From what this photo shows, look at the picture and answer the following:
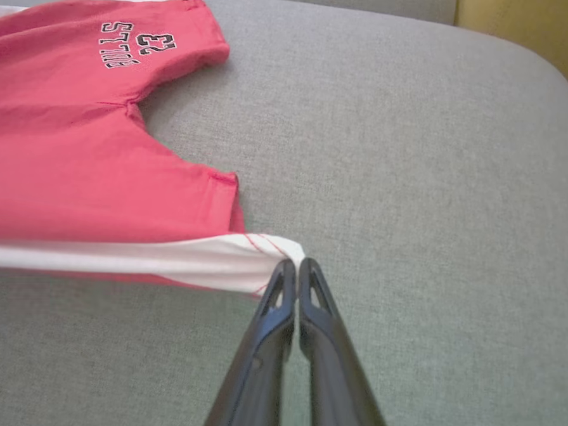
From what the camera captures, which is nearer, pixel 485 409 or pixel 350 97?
pixel 485 409

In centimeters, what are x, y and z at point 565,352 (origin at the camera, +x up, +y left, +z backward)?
(-8.9, -18.3, -18.3)

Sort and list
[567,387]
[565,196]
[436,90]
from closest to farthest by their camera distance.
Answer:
1. [567,387]
2. [565,196]
3. [436,90]

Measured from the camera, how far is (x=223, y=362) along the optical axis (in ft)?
0.572

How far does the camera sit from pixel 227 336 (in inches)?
7.08

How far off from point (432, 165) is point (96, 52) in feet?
0.940

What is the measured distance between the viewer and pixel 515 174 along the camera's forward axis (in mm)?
245

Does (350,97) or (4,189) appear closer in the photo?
(4,189)

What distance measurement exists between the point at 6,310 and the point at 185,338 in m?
0.111

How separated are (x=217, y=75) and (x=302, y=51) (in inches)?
3.29

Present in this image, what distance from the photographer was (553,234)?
22.2 centimetres

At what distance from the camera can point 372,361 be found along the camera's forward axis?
175mm

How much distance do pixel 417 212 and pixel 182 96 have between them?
20.3 cm

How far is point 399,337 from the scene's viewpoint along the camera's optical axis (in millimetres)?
182

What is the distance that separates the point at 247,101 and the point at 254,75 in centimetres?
3.3

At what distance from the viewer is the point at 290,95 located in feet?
0.876

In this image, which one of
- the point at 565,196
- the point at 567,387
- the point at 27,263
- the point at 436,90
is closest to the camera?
the point at 27,263

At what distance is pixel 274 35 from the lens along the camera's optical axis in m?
0.311

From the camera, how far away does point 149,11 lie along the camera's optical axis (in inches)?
12.23

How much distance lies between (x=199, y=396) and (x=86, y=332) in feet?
0.253

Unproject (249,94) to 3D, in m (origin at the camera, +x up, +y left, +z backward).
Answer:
(0.095, 0.028, -0.264)

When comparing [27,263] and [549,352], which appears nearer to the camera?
[27,263]

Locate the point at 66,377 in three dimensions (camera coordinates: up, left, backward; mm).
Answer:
(-94, 125, -171)
